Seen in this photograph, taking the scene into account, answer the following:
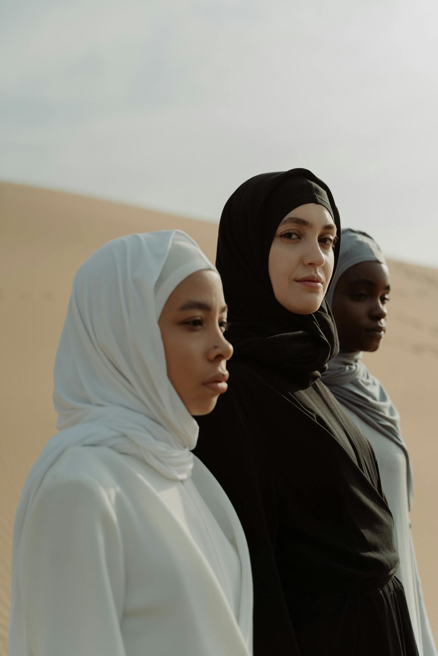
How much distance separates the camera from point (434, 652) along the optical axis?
2.99 metres

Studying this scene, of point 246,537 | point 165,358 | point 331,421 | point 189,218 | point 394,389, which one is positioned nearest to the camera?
point 165,358

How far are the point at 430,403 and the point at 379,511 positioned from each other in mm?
17887

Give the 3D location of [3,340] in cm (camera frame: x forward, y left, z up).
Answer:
(1891, 531, -32)

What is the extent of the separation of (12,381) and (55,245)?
44.4 feet

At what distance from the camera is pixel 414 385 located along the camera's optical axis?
69.7 feet

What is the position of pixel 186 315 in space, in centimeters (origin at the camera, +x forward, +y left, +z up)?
(198, 8, 3)

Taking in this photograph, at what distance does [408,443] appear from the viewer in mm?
16344

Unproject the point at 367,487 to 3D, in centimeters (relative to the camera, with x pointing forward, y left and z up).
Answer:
(270, -52, -56)

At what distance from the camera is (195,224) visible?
3797 cm

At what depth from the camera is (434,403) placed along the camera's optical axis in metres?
19.9

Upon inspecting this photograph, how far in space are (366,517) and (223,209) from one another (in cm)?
133

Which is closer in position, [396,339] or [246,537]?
[246,537]

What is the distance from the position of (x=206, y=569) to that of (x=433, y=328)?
27.7 metres

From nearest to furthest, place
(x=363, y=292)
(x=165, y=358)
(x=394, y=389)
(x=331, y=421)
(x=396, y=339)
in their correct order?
1. (x=165, y=358)
2. (x=331, y=421)
3. (x=363, y=292)
4. (x=394, y=389)
5. (x=396, y=339)

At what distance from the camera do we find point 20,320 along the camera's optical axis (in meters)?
20.4

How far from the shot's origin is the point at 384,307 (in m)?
3.82

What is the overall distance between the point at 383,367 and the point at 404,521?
19791 millimetres

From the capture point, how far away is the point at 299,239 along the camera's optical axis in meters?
2.79

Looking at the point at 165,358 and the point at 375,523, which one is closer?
the point at 165,358

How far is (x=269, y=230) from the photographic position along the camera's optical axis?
2.79 metres

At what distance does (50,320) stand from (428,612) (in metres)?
14.3

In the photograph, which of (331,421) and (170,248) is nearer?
(170,248)
